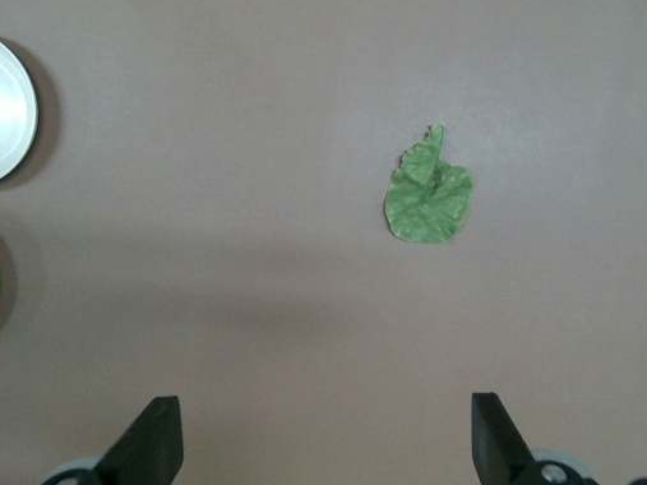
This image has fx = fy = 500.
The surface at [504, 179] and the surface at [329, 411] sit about 37.5 cm from each other.
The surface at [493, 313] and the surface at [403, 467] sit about 23.9 cm from each other.
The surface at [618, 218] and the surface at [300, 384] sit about 45.7 cm from each other.
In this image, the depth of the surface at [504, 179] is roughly 59.5 cm.
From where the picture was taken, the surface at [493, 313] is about 61.9 cm away.
